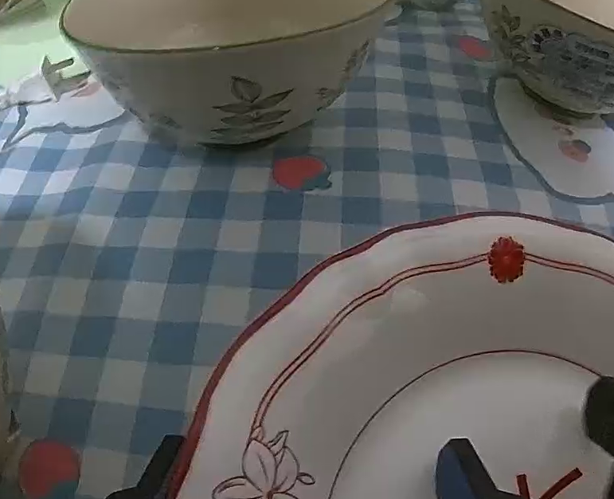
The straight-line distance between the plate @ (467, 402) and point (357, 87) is 164 millimetres.
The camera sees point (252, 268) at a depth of 164 millimetres.
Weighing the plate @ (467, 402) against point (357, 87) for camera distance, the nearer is the plate @ (467, 402).
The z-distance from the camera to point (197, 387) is 137 millimetres.
